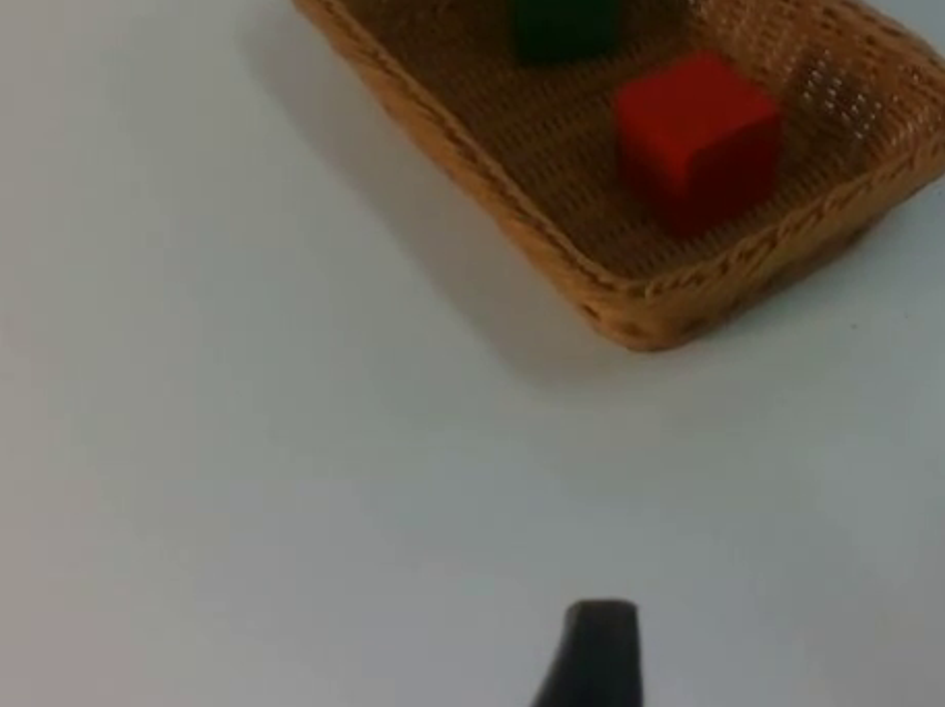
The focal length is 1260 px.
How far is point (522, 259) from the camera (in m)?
0.543
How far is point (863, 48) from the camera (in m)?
0.541
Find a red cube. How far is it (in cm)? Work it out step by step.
Position in the image: (695, 127)
Opposite edges: (623, 177), (777, 105)
Apparent size = √((777 - 623)² + (177 - 105)²) = 170 px
True size ≈ 7.1 cm
Distance = focal length × true size / apparent size = 1260 × 7.1 / 170 = 52.6 cm
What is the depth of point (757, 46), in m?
0.587
